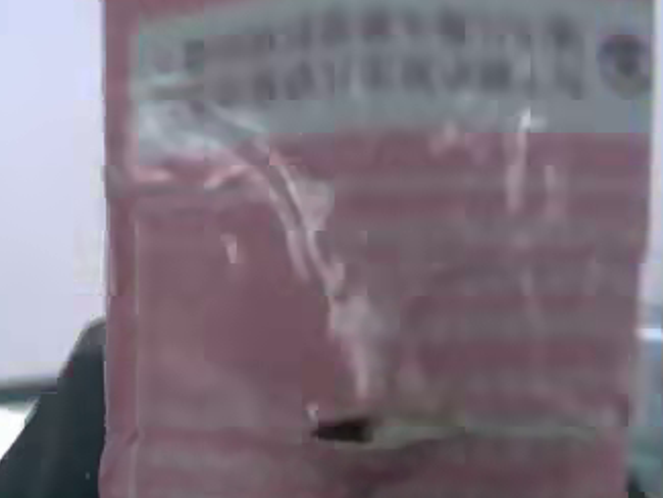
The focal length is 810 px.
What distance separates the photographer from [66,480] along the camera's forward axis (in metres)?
0.06

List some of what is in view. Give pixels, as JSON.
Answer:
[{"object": "long pink patterned box", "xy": [368, 284]}]

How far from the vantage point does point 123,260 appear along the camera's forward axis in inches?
2.39

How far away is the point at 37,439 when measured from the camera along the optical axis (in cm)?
6.4

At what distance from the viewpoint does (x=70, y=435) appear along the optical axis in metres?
0.06
